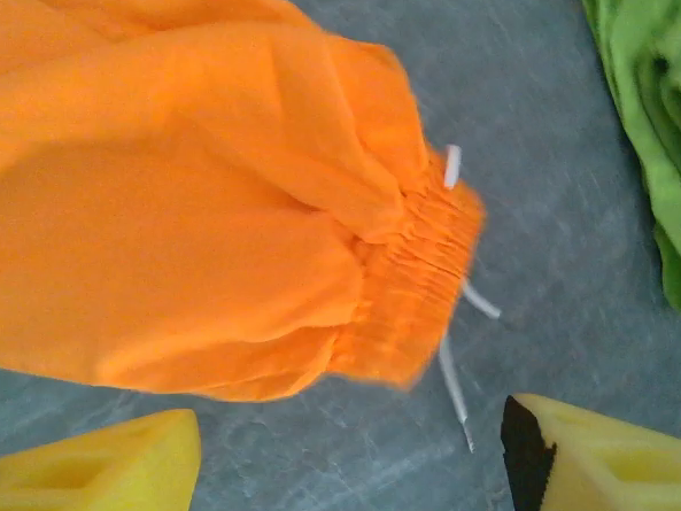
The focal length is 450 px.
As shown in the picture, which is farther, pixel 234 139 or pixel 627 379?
pixel 627 379

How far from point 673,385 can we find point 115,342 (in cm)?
36.6

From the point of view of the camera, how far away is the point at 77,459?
72 mm

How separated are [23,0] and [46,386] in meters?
0.188

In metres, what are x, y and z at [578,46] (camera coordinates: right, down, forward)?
(0.175, -0.154, 0.327)

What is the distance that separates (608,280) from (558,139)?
0.348 ft

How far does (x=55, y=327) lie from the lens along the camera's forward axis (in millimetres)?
185

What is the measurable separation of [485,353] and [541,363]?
0.043 metres

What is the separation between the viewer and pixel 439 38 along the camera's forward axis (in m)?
0.299

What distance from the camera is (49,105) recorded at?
0.637 ft

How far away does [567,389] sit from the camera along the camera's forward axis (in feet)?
0.991

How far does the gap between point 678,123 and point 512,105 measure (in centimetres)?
11.9

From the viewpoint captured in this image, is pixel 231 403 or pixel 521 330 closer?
pixel 231 403

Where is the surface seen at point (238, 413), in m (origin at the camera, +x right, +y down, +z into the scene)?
(-0.056, 0.087, 0.249)

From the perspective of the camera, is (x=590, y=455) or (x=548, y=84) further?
(x=548, y=84)

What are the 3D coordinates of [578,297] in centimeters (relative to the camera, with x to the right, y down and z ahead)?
(16.4, 2.9, 31.0)

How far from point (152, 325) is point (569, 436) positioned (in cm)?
16.6

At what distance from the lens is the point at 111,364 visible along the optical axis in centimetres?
18.5

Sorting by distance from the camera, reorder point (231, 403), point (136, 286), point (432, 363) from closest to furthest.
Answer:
point (136, 286) < point (231, 403) < point (432, 363)

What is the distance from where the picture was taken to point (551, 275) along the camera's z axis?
30.6cm

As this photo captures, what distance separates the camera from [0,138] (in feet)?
0.643

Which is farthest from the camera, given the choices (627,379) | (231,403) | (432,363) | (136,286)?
(627,379)

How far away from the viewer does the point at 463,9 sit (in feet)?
1.003
